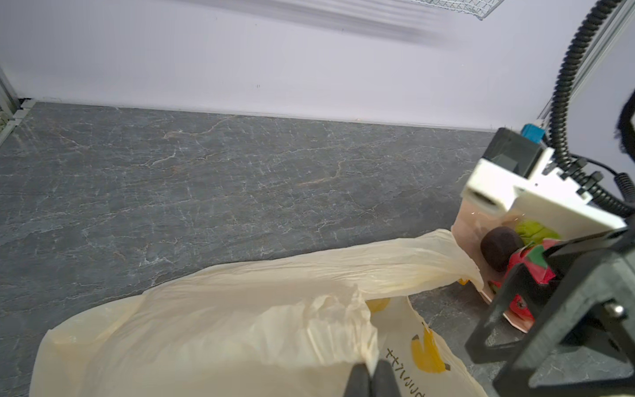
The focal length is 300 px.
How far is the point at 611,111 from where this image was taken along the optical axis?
2.075ft

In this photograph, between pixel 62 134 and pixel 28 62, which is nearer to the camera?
pixel 62 134

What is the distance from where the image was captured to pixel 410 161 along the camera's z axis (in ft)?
2.017

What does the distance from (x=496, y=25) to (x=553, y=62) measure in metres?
0.219

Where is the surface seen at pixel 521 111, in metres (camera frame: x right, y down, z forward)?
(0.568, -0.227, 0.764)

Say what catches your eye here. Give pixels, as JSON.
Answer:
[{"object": "red dragon fruit", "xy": [532, 262]}]

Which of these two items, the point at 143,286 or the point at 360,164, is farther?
the point at 360,164

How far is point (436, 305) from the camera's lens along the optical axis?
0.394 metres

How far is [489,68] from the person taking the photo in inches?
26.67

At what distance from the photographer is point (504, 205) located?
0.173 metres

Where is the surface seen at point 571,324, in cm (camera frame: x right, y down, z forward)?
(11.4, 5.3, 11.6)

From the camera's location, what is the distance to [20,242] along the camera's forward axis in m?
0.404

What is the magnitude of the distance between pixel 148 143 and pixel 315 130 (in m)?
0.291

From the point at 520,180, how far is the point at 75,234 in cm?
48.9

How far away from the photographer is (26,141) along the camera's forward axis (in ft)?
1.689

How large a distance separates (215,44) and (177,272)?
1.279ft

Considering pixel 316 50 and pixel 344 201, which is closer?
pixel 344 201

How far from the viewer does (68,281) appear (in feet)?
1.238
